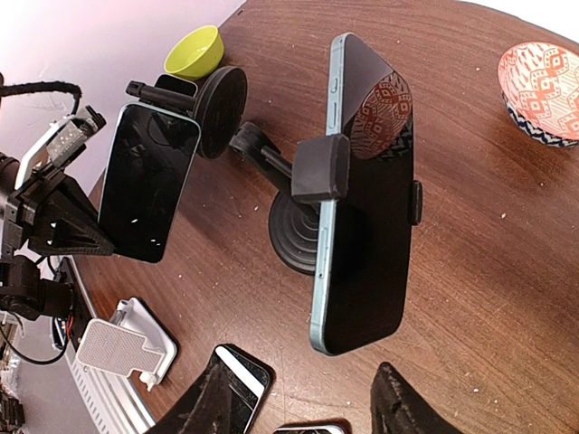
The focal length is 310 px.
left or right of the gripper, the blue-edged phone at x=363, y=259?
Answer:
Right.
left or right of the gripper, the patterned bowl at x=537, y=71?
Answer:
Right.
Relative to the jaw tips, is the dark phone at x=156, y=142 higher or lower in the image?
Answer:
Higher.
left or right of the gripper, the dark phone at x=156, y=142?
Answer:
Left.
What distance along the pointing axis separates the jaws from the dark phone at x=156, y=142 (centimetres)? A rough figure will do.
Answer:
17 centimetres.
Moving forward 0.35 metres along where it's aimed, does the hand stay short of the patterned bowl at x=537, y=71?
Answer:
No.
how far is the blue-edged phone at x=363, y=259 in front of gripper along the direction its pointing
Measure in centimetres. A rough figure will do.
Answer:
5 centimetres.
